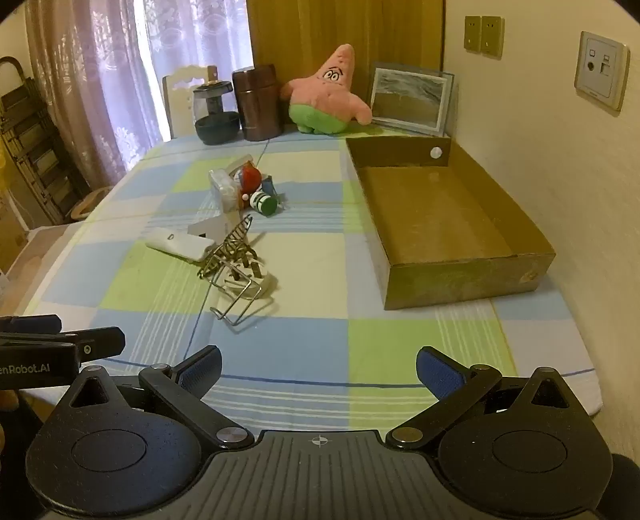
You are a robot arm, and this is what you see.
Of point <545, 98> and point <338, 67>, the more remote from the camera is point <338, 67>.
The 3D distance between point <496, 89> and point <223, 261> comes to 559 millimetres.
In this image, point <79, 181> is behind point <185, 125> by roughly 354 millimetres.
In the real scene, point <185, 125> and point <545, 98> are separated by 1531 millimetres, point to point.
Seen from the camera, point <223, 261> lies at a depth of 372 millimetres.
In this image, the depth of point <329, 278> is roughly 355 millimetres.
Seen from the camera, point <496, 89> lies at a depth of 404 millimetres.
